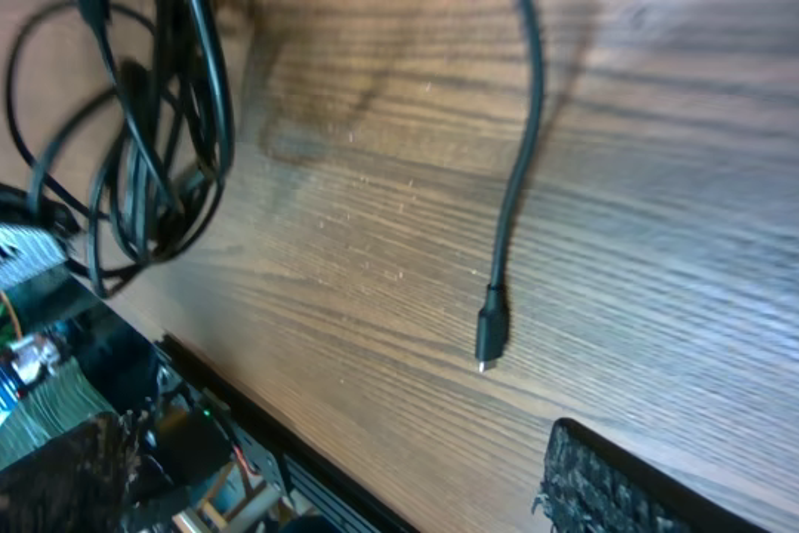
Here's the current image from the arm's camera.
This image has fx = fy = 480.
Q: How deep is the small plug near [494, 313] relative to the fingertips, in the gripper's pointing direction? Use cm. Digits only.
A: 9.9
Q: Does aligning the hand with the small plug near [494, 313] involve moving right?
A: Yes.
